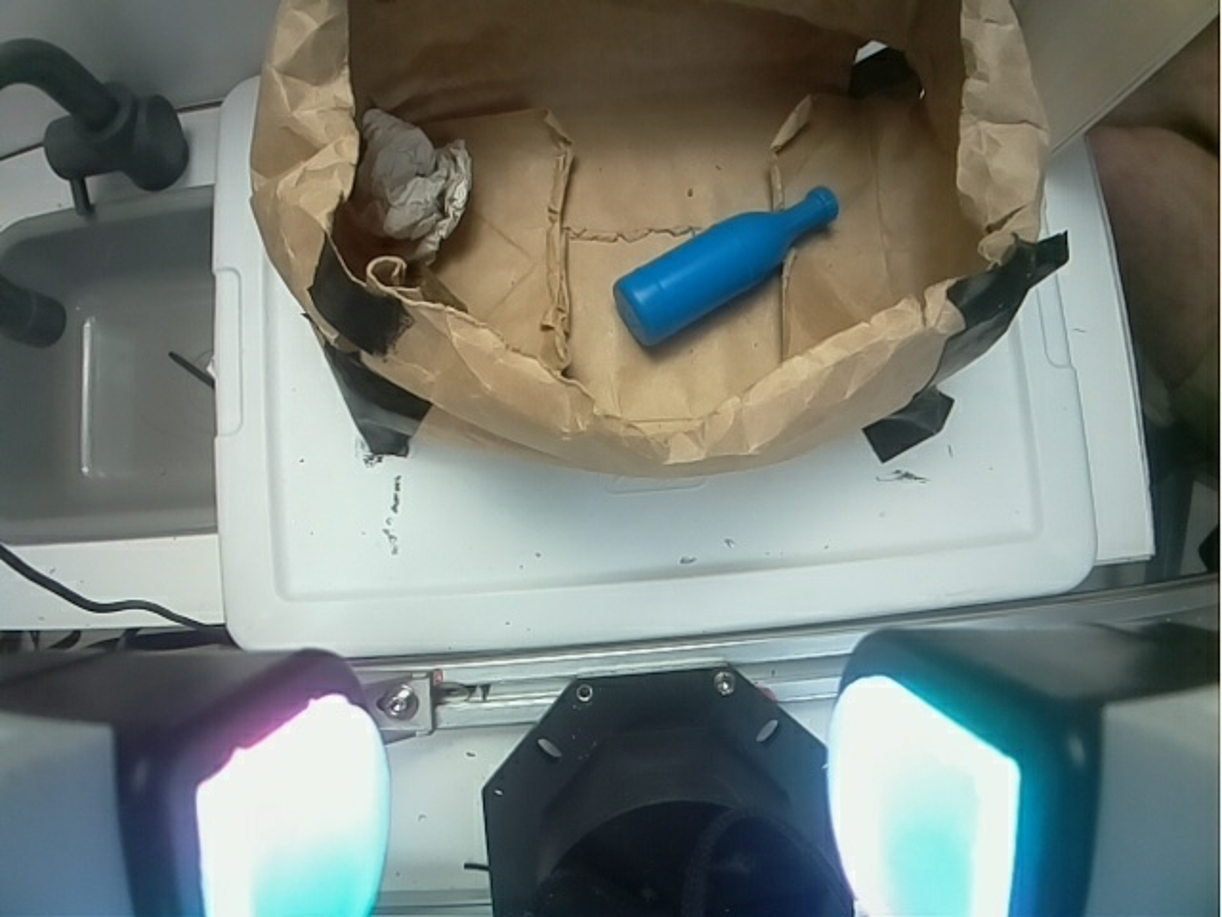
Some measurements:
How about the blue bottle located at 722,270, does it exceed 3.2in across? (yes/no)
No
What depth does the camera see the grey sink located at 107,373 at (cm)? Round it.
Maybe 31cm.
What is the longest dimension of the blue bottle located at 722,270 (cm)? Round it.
About 11cm.
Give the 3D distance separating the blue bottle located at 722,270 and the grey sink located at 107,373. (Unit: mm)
Roughly 311mm in a straight line.
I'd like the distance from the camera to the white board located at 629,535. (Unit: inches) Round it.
Maybe 11in.
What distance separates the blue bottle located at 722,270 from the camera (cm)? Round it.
The camera is 27cm from the blue bottle located at 722,270.
